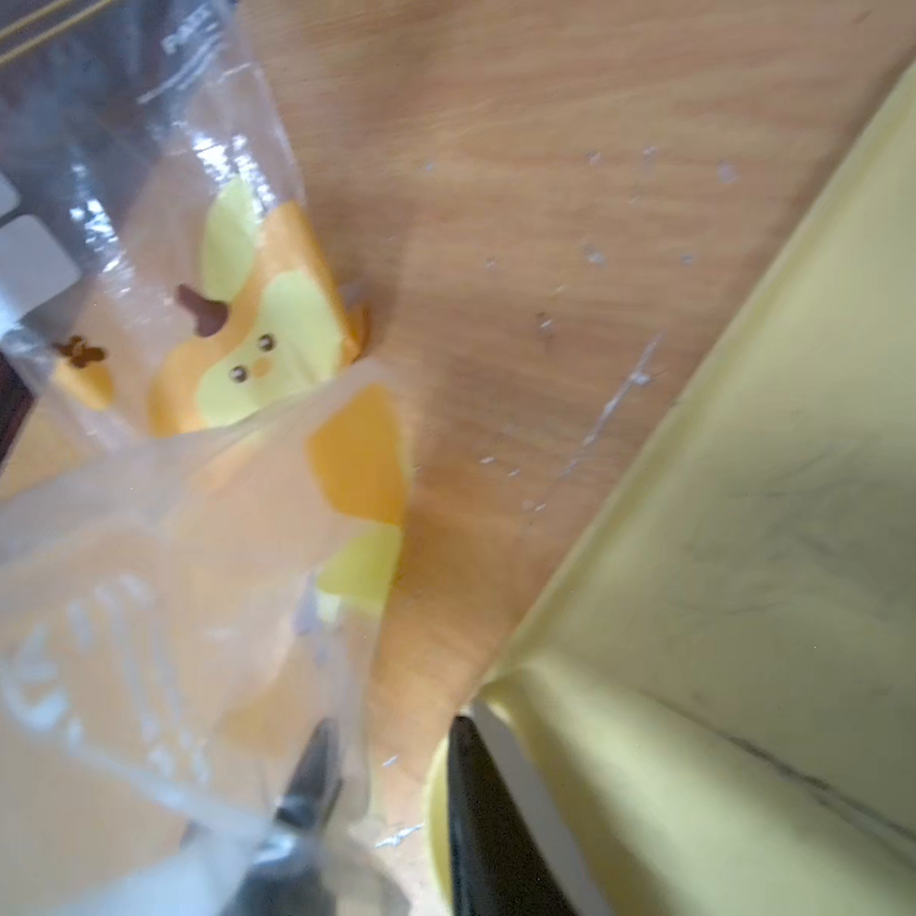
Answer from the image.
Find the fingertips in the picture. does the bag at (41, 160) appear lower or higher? The bag at (41, 160) is higher in the picture.
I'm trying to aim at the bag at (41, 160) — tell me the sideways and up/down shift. The move is 14.0 cm left and 9.4 cm up.
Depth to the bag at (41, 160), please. 20.5 cm or so.
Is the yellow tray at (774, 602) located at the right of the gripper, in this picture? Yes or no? yes
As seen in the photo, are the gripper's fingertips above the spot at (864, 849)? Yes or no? Yes.
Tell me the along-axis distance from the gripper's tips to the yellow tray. 4.8 cm from the fingertips.
